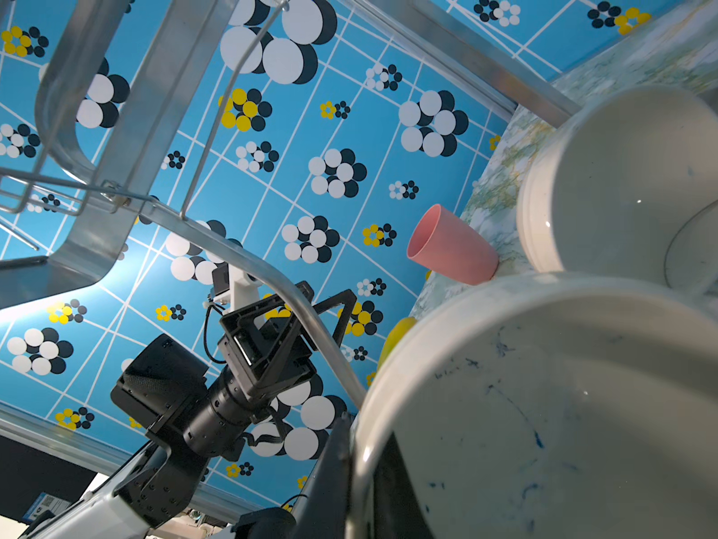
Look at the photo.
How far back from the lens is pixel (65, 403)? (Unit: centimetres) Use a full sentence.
Pixel (65, 403) sits 64.6 centimeters from the camera.
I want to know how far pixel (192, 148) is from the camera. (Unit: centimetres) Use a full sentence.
From the look of it, pixel (192, 148) is 59.0 centimeters from the camera.
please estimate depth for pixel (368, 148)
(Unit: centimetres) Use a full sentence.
Pixel (368, 148) is at a depth of 63.0 centimeters.
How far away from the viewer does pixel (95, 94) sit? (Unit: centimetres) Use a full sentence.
The distance between the camera and pixel (95, 94) comes out to 55.2 centimeters.
